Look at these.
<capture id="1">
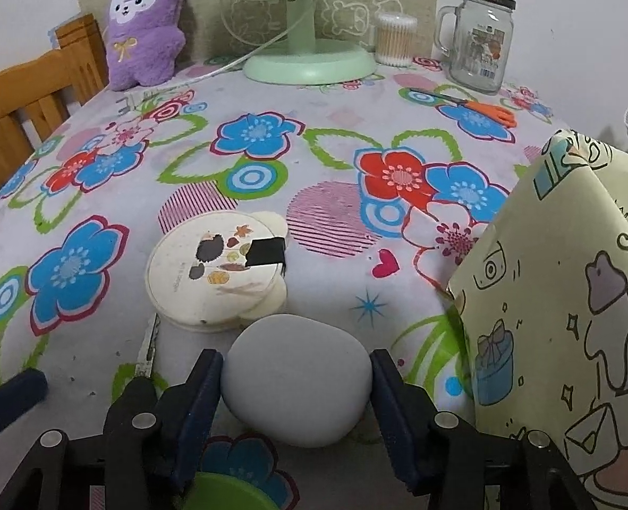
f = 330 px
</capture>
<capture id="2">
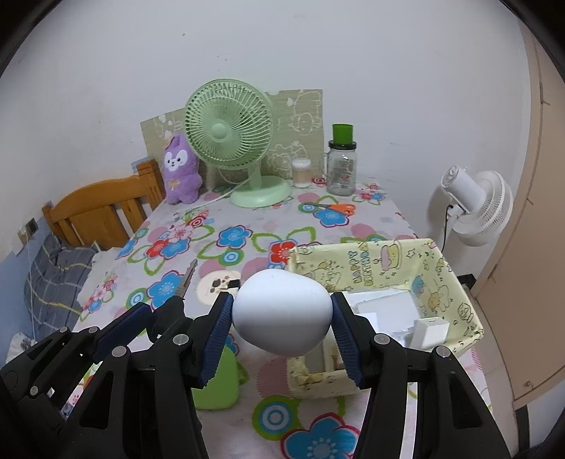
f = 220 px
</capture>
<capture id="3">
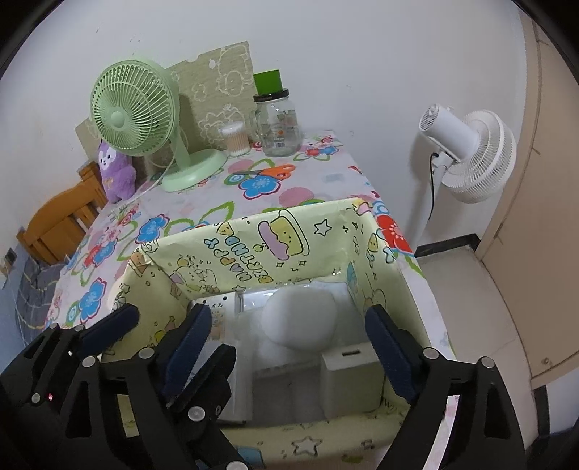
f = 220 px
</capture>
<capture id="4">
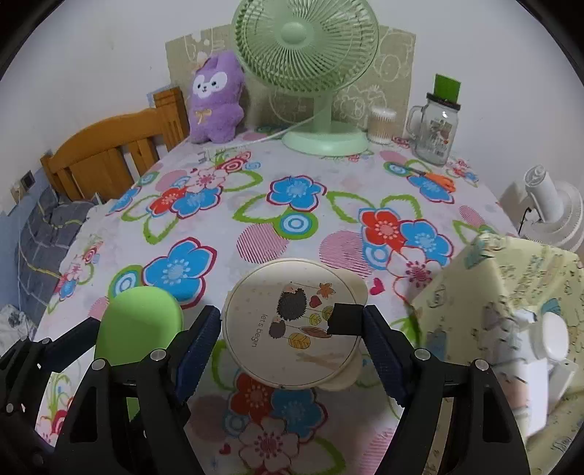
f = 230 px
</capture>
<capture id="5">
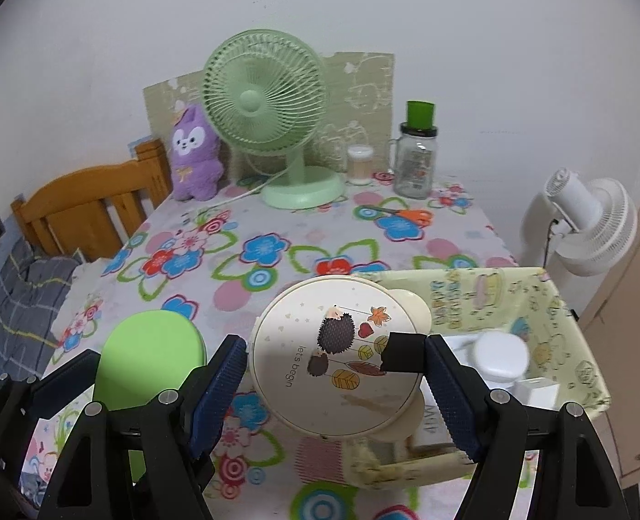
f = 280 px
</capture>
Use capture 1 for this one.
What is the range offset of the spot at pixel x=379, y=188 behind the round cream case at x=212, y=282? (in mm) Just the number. 58
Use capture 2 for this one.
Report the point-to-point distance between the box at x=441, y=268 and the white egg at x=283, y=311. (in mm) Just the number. 222
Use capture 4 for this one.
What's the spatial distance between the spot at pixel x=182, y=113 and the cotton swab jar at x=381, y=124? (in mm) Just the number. 485
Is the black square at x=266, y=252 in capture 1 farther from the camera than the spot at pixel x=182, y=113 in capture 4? no
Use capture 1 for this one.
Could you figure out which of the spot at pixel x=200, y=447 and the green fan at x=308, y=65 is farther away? green fan at x=308, y=65
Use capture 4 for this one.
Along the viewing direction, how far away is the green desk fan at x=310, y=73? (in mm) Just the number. 241
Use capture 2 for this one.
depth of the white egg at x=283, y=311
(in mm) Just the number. 107
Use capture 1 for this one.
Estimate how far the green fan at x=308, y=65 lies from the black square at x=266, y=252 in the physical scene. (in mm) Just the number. 276
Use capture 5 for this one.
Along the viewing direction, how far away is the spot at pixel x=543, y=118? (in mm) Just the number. 489
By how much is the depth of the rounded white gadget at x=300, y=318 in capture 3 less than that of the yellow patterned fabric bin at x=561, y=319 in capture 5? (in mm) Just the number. 29
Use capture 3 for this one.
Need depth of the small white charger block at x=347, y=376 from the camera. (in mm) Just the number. 112
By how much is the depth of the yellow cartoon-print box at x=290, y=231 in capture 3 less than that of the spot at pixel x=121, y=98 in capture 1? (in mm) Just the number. 201
